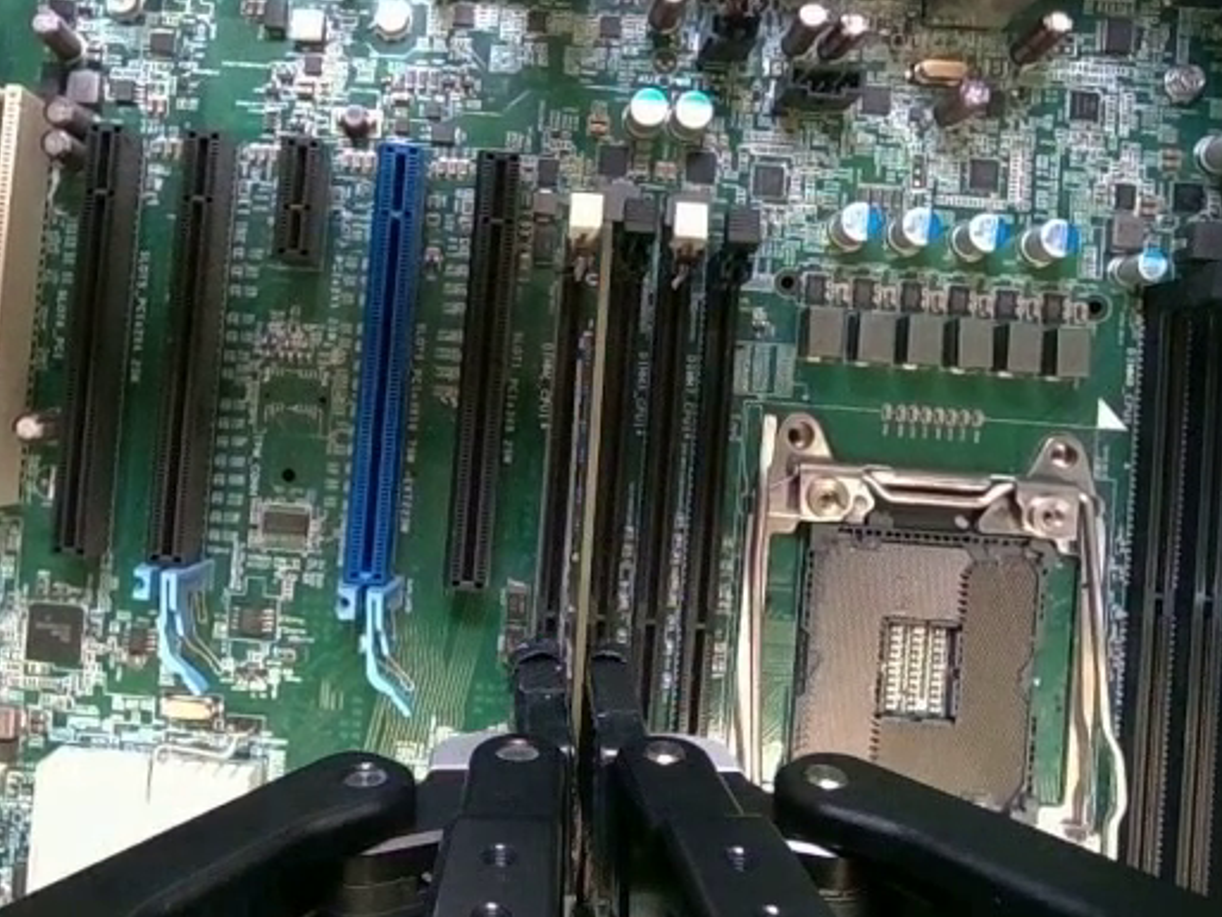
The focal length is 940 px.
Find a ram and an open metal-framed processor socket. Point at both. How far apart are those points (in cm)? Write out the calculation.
Ram: pixel (584, 429), depth: about 19.5 cm
Open metal-framed processor socket: pixel (925, 644), depth: about 19.6 cm
Difference in the image plane: about 8.5 cm
Depth difference = 19.6 - 19.5 = 0.1 cm
Straight-line distance = sqrt(difference in the image plane^2 + depth difference^2) = sqrt(8.5^2 + 0.1^2) = 8.5 cm
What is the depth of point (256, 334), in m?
0.20
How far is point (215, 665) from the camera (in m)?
0.20
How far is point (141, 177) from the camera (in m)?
0.20
